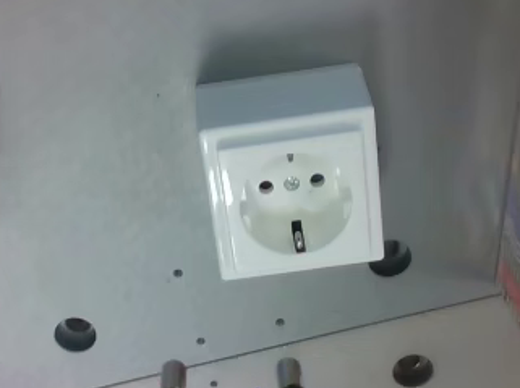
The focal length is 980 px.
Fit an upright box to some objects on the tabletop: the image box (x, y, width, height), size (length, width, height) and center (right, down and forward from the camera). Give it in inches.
white power socket: [196, 65, 188, 215], [2.4, 2.4, 1.9], [0.4, -0.4, 14.5] in

